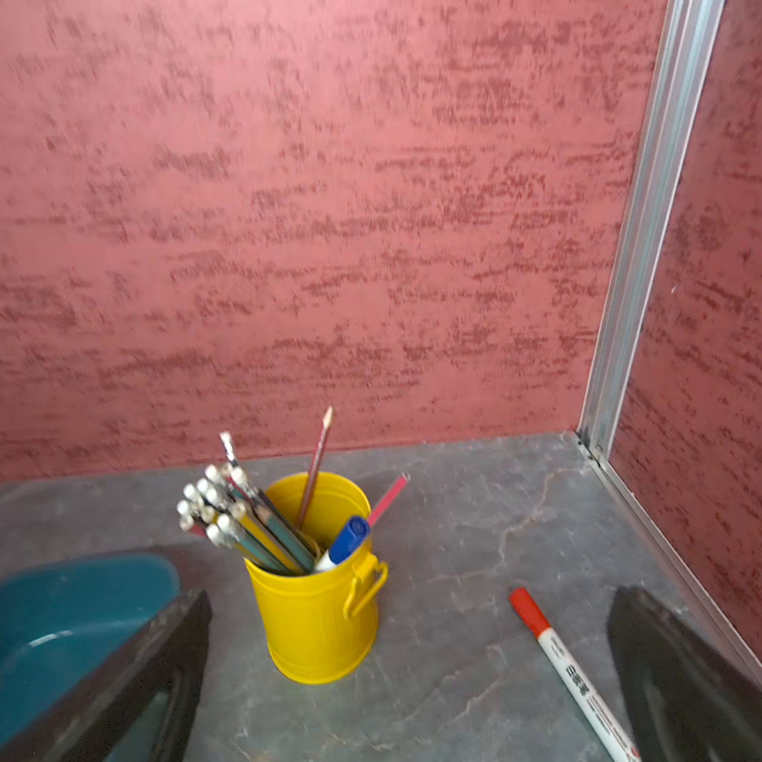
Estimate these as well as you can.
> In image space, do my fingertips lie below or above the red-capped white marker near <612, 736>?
Above.
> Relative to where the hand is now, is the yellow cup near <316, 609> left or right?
left
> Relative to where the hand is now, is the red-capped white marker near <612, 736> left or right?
right
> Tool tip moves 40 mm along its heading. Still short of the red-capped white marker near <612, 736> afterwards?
Yes.
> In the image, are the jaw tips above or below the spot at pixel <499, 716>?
Above.
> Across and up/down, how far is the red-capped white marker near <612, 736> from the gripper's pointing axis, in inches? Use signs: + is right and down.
5.4, 9.4
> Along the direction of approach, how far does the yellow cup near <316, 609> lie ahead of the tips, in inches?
5.0
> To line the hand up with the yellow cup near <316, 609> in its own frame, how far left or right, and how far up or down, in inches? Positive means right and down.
-2.3, 6.7
